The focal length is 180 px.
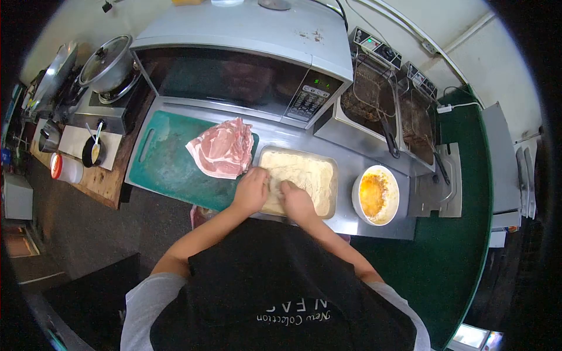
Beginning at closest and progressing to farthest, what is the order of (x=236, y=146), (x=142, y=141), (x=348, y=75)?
(x=348, y=75) → (x=236, y=146) → (x=142, y=141)

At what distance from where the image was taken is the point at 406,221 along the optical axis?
2.062 feet

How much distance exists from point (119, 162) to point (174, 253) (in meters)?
0.53

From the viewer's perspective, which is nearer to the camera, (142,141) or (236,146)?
(236,146)

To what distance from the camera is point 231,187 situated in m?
0.52

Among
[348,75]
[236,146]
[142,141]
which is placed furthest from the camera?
[142,141]

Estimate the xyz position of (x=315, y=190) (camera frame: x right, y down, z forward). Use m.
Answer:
(0.125, 0.032, 0.555)

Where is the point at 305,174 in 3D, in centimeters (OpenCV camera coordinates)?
(9.2, -2.0, 55.2)

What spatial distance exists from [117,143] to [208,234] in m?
0.58

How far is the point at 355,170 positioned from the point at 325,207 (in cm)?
21.7

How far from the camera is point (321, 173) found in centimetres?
56.7

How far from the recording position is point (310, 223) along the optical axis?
42.9 centimetres

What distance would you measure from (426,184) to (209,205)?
855 mm

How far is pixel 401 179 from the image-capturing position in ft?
2.17

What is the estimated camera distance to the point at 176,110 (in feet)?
1.71

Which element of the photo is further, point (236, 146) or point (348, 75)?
point (236, 146)

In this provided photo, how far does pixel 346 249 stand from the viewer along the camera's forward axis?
38.0cm

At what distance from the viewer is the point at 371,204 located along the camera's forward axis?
589mm

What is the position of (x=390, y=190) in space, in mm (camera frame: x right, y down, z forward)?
(435, 37, 579)

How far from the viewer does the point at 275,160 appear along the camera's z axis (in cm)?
54.6

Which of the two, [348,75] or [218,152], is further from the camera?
[218,152]

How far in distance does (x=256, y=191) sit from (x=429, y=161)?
740mm

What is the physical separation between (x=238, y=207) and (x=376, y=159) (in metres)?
0.60
